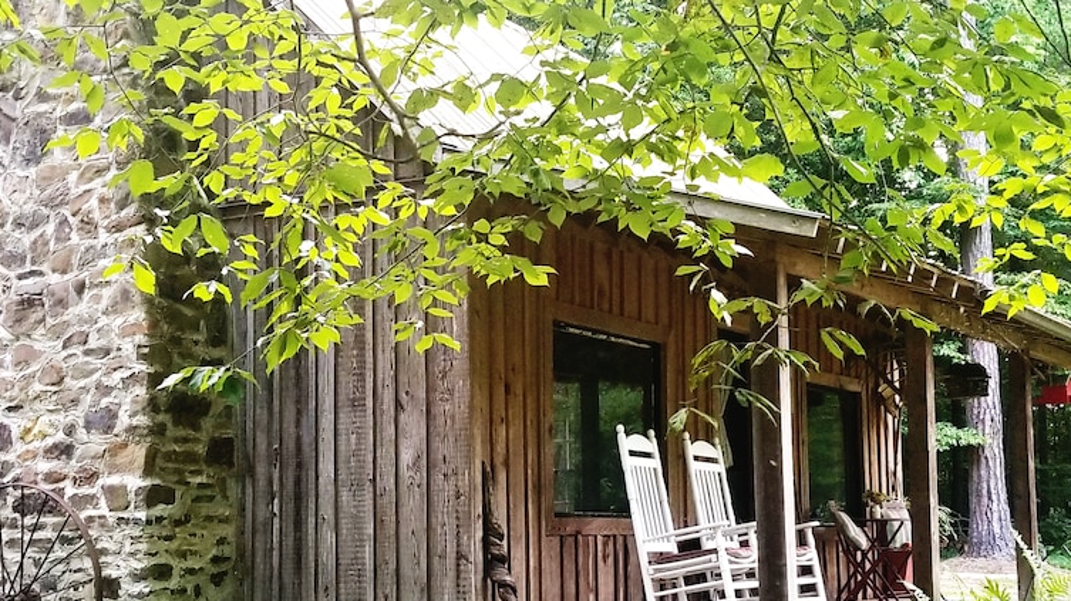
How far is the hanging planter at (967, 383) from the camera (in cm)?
918.8
